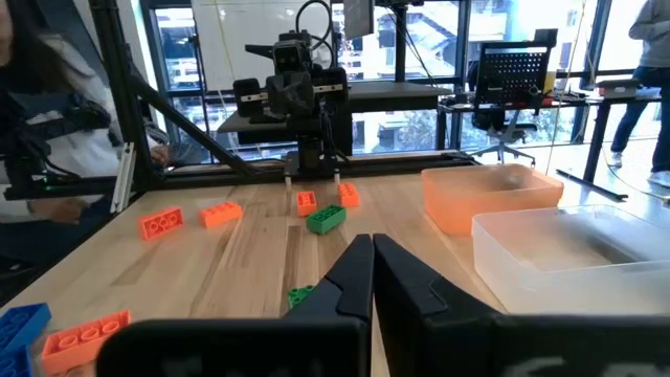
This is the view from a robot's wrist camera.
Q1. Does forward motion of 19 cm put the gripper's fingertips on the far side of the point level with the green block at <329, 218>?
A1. No

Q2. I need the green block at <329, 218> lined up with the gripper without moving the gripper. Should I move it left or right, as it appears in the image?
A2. Right

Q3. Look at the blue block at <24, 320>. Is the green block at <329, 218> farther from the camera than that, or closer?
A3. Farther

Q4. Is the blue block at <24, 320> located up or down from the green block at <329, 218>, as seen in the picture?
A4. Down

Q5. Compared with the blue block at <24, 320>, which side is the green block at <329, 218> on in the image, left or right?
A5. Right

